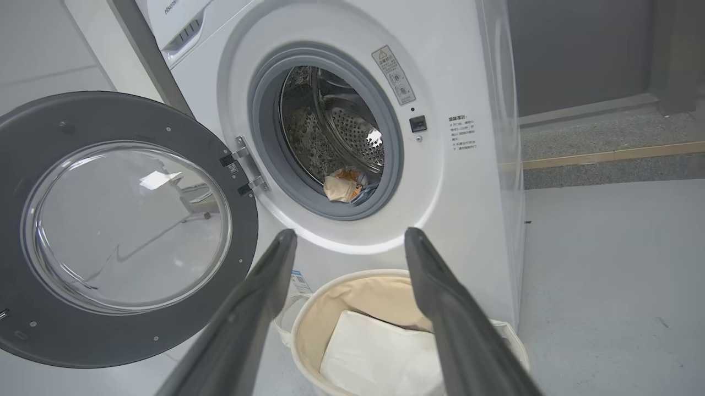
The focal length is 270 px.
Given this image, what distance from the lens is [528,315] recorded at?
57.8cm

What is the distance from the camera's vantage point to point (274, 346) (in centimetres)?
74.8

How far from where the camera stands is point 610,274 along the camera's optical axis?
597 mm

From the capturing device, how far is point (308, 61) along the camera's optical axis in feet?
1.400

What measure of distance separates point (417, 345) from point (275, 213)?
1.404 feet

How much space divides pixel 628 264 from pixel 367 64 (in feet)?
2.432

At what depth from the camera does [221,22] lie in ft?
1.500

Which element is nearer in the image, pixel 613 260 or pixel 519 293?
pixel 519 293

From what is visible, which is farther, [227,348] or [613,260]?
[613,260]

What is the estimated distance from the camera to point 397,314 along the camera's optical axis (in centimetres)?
57.0

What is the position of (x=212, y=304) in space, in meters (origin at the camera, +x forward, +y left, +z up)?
(0.552, 0.279, -0.221)

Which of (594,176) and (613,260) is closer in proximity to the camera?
(613,260)

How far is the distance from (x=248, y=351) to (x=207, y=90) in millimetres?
614

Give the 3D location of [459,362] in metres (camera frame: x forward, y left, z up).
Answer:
(0.064, -0.026, -0.040)

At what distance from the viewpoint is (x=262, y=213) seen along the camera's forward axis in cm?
70.0

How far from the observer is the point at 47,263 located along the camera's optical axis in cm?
37.1

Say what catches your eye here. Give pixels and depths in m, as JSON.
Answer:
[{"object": "clothes", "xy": [344, 187], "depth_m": 0.627}, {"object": "wooden strip", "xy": [606, 154], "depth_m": 0.814}, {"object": "washing machine", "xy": [462, 181], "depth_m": 0.391}, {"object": "cream basket", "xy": [352, 289], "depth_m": 0.586}]

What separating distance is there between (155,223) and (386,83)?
0.458 m
